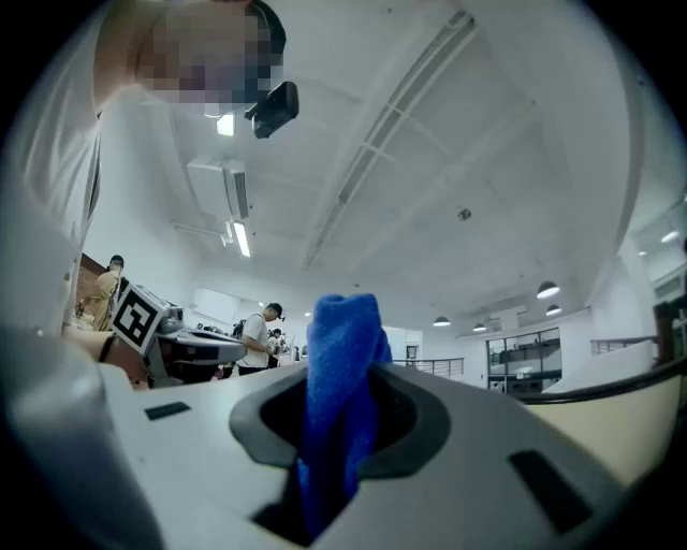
Prompt: What's the distance to the spot at (x=235, y=217) from the camera position? I need it in cm. Reply in plain English.
Response: From the lens, the spot at (x=235, y=217) is about 217 centimetres away.

Prompt: Which is closer: the spot at (x=362, y=385), the spot at (x=234, y=234)? Reply in plain English.
Response: Between the spot at (x=362, y=385) and the spot at (x=234, y=234), the one closer to the camera is the spot at (x=362, y=385).

Prompt: What's the camera-distance offset of the spot at (x=310, y=244) beyond the spot at (x=248, y=141)? I need it in cm. Reply in plain English.
Response: The offset in depth of the spot at (x=310, y=244) relative to the spot at (x=248, y=141) is 202 centimetres.

Prompt: Tell me the distance from the viewpoint to the spot at (x=365, y=242). I need it in cm. Reply in plain English.
Response: The spot at (x=365, y=242) has a depth from the camera of 358 centimetres.

Prompt: quick q: the spot at (x=272, y=140) under 90 centimetres from the cam? Yes or no?
Response: no

